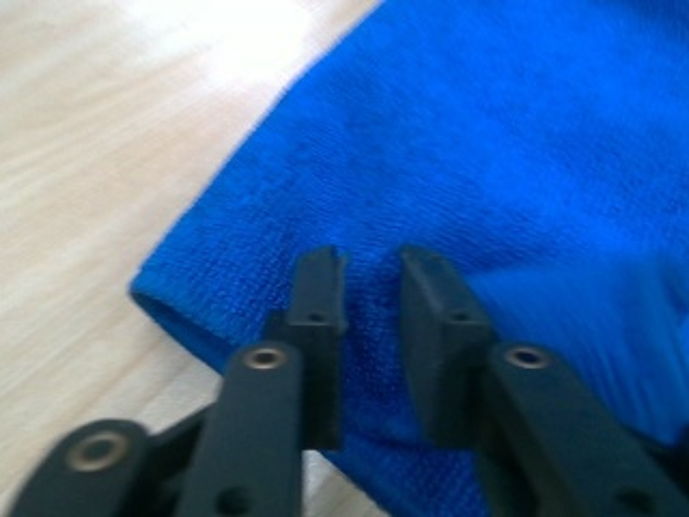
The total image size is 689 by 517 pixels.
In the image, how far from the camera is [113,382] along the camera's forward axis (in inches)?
4.55

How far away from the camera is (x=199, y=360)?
0.10 meters

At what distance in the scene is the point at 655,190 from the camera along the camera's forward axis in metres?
0.12

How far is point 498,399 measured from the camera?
0.07 m

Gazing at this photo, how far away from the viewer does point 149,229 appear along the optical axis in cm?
13.7

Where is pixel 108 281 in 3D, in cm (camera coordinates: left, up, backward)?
(6.7, -0.6, -13.0)

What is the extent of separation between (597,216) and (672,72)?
70mm

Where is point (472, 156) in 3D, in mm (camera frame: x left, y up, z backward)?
(-34, 28, -128)

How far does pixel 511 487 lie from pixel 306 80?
0.12 metres

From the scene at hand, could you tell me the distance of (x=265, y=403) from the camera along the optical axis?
0.06 metres

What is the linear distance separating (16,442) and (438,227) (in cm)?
11.5

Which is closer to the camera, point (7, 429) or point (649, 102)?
point (7, 429)

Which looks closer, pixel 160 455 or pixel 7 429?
pixel 160 455

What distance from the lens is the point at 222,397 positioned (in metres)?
0.06

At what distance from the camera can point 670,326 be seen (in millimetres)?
95

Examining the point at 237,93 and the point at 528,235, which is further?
the point at 237,93

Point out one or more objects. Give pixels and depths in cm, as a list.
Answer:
- cloth (530, 138): 13.2 cm

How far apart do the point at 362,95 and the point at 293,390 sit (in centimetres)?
10.6
